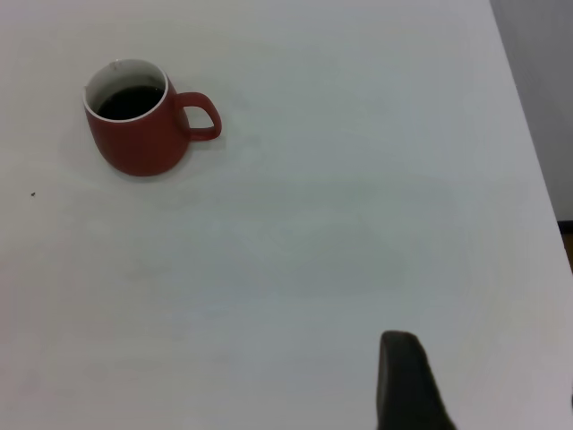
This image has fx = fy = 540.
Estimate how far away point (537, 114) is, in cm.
93.3
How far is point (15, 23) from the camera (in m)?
0.69
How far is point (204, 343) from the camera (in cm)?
48.6
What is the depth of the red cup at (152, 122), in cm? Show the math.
Actual span ≈ 11.9 cm
Opposite edges: (112, 62), (178, 160)
Span in pixels = sqrt((178 - 112)^2 + (160 - 62)^2) = 118 px
Distance from the camera = focal length * actual span / span in pixels = 540 * 11.9 / 118 = 54.5 cm
